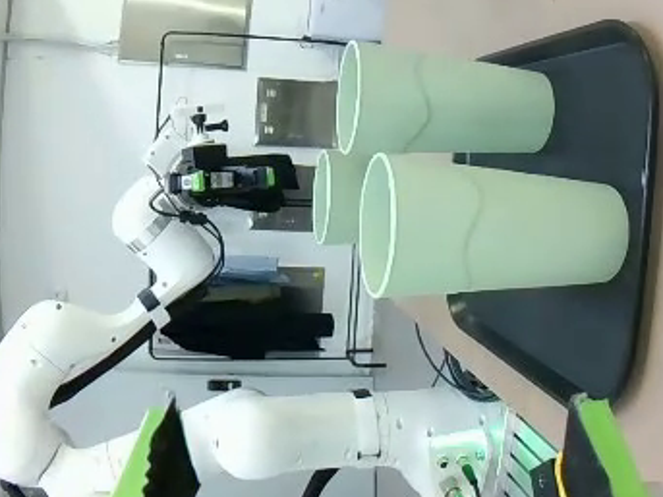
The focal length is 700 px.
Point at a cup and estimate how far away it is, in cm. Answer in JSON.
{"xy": [403, 103], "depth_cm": 49.1}
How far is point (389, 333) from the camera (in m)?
4.106
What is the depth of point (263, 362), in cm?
430.2
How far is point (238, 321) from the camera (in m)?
4.156
